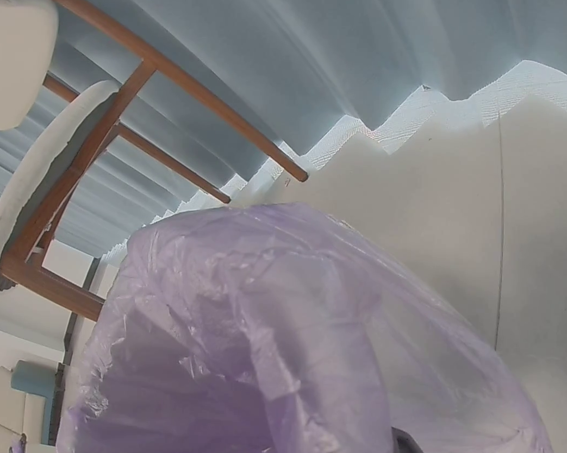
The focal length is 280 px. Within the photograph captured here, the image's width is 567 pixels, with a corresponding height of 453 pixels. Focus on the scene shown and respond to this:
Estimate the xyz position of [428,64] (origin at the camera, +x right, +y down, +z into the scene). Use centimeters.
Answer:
(21.8, -28.3, 41.0)

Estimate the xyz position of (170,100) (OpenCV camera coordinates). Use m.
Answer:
(-0.258, -0.284, 0.633)

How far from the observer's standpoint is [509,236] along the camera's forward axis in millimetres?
264

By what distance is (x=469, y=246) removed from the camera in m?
0.294

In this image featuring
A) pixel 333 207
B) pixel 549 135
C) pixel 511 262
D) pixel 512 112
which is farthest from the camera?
pixel 333 207

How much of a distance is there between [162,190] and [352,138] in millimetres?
835

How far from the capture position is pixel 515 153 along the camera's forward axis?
0.308 metres

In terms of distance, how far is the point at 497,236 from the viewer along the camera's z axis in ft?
0.902

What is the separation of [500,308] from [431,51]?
0.393 meters

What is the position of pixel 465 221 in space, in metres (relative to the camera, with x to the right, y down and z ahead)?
(0.232, -0.016, 0.317)

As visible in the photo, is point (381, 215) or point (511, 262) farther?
point (381, 215)

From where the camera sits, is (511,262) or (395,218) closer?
(511,262)

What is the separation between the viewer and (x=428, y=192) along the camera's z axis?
0.380 m

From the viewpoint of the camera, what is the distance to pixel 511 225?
268mm

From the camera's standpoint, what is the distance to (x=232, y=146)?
0.730 meters

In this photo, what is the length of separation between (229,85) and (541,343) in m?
0.636

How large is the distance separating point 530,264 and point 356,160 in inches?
14.84

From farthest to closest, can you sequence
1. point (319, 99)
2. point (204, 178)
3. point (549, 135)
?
point (204, 178) > point (319, 99) > point (549, 135)

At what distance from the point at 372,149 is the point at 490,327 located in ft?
1.292

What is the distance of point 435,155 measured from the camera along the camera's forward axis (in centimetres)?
40.6

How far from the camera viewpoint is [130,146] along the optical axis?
3.000 ft

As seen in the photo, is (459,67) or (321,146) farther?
(321,146)

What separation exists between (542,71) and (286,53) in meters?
0.463
